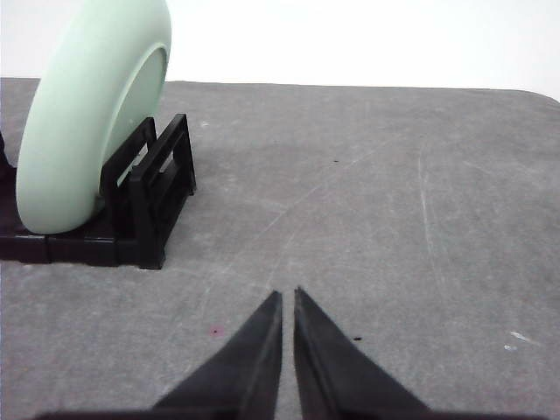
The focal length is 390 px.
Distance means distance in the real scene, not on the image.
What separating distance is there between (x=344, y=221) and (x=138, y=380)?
0.206m

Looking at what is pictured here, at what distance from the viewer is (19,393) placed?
0.214m

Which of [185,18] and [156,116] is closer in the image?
[156,116]

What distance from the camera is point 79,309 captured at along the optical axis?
26.5 centimetres

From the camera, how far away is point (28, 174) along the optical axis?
0.714 ft

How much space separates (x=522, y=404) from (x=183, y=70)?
2.168 feet

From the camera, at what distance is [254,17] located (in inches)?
25.04

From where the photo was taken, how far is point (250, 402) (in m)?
0.069

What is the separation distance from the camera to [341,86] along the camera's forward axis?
0.688 metres

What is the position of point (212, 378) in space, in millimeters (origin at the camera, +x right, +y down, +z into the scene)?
(-14, 32, 76)

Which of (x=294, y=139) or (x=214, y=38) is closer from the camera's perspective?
(x=294, y=139)

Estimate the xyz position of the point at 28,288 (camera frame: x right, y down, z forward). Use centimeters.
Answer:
(-18.2, 5.6, 27.9)

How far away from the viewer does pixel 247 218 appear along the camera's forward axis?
0.356m

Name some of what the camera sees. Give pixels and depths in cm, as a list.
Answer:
- plain white wall (367, 39): 64.7 cm
- green plate (92, 115): 22.1 cm
- black rack (144, 206): 27.0 cm
- grey table (367, 201): 38.3 cm

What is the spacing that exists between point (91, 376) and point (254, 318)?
17.1 centimetres

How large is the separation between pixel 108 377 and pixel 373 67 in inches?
23.96

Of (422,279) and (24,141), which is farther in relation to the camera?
(422,279)

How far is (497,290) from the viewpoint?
0.943 ft
